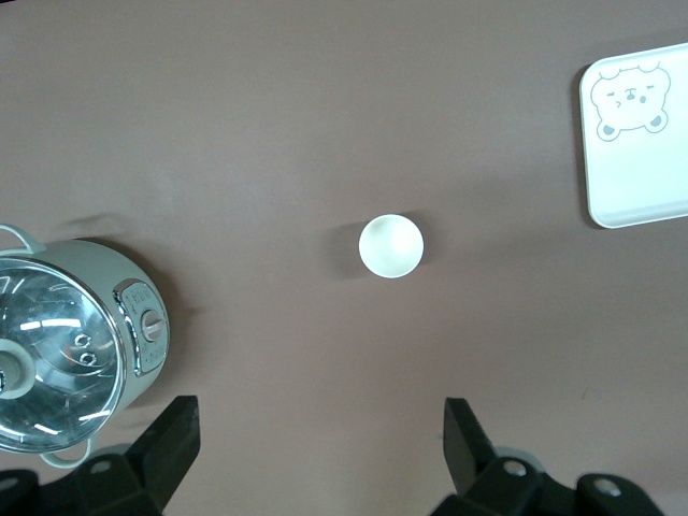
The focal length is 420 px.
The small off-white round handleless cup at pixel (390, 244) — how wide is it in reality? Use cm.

7.6 cm

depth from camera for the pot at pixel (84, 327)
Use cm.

52.8 cm

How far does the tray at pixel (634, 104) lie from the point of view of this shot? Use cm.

54.8 cm

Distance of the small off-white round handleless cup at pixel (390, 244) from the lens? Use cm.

52.3 cm

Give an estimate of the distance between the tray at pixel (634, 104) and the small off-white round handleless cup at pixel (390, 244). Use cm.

37.7 cm

